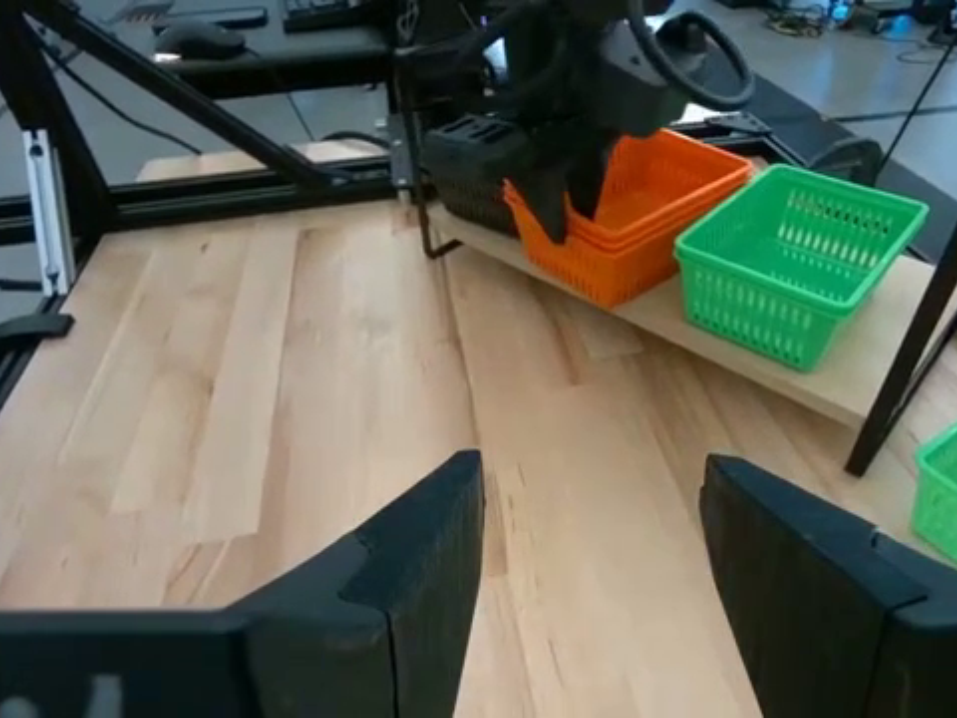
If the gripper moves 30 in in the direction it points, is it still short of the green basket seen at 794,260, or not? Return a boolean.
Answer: False
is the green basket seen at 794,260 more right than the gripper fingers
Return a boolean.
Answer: True
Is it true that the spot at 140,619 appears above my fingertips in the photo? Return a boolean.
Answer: False
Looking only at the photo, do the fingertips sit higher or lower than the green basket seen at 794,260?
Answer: Lower
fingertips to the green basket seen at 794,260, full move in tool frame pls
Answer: Right 7.3 in, down 1.7 in, forward 15.8 in
